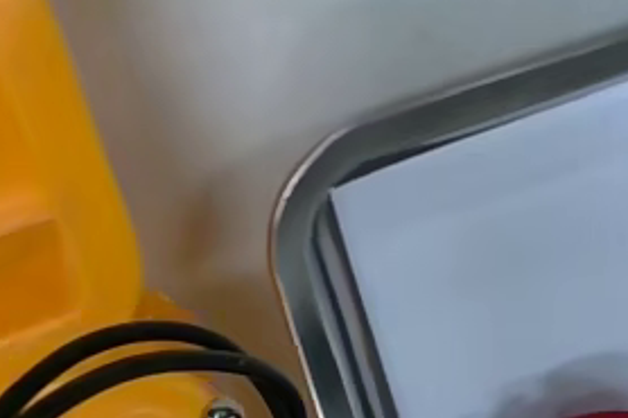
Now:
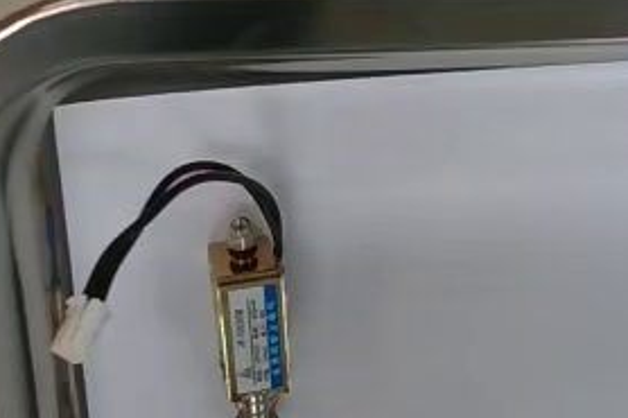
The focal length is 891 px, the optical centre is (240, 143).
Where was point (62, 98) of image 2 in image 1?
[330, 188]
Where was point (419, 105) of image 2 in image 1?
[540, 132]
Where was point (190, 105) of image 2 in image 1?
[404, 171]
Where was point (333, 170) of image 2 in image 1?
[499, 187]
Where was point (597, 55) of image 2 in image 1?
out of view
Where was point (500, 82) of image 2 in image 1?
[587, 104]
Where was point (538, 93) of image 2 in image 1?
[613, 103]
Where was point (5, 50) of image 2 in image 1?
[313, 169]
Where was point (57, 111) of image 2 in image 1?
[328, 197]
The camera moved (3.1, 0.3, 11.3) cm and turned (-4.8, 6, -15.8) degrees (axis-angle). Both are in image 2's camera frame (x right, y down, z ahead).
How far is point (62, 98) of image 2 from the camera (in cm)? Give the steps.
Match in image 1: (330, 188)
Lens distortion: small
With the camera's turn undone = (330, 188) rotated by (4.8, -6, 15.8) degrees = (232, 124)
Shift in x = 232 - 62 = 170 px
Pixels from centre = 232 - 240 = -8 px
Depth = (focal length * move right - pixels from centre * move ahead) / shift = (891 * 3.1 - (-8) * 11.3) / 170 = (2762.1 - (-90.4)) / 170 = 2852.5 / 170 = 16.8 cm
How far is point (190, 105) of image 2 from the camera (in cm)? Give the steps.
Match in image 1: (404, 171)
Lens distortion: small
With the camera's turn undone = (404, 171) rotated by (4.8, -6, 15.8) degrees = (307, 128)
Shift in x = 307 - 190 = 117 px
Pixels from centre = 307 - 240 = 67 px
Depth = (focal length * move right - pixels from centre * move ahead) / shift = (891 * 3.1 - 67 * 11.3) / 117 = (2762.1 - 757.1) / 117 = 2005 / 117 = 17.1 cm
